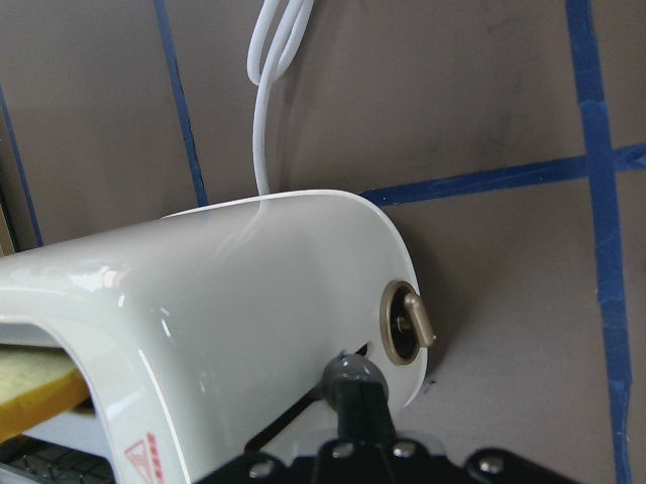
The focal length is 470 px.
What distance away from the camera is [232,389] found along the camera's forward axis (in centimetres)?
14.0

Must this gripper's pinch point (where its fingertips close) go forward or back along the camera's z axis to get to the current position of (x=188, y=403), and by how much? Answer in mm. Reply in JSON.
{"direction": "back", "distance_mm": 26}

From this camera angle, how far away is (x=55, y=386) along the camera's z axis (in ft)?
0.558

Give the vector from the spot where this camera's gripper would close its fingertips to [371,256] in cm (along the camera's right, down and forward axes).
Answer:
(1.0, -5.1, 5.9)

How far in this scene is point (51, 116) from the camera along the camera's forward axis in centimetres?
41.2

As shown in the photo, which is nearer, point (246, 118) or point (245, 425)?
point (245, 425)

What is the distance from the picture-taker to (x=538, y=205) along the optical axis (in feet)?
0.718

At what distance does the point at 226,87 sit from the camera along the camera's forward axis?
30.2 centimetres

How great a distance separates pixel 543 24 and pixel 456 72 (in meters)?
0.041

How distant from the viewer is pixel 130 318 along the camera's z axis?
14.0 cm

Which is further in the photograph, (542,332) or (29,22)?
(29,22)

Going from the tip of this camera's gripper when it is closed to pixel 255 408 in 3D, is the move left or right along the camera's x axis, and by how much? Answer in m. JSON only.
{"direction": "left", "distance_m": 0.033}

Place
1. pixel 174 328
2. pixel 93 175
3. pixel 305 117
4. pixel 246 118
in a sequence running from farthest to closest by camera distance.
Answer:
1. pixel 93 175
2. pixel 246 118
3. pixel 305 117
4. pixel 174 328

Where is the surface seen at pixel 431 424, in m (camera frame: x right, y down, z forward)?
(0.062, 0.107, 0.275)

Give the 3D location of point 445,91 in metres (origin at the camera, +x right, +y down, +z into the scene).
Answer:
(0.059, -0.074, 0.230)

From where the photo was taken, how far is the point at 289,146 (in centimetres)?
28.5

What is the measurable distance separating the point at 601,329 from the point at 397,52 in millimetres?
165

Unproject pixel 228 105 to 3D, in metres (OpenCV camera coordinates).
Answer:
(-0.063, -0.089, 0.304)

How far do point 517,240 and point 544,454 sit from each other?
0.374ft

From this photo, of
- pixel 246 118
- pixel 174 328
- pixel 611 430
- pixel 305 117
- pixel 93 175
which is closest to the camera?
pixel 174 328

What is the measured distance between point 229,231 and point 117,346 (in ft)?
0.192

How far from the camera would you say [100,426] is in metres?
0.164

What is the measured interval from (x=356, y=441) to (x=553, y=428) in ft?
0.548

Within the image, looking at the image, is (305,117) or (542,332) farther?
(305,117)

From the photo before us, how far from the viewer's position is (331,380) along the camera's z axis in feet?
0.539

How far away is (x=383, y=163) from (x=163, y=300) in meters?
0.152

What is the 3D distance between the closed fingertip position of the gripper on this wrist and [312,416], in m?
0.017
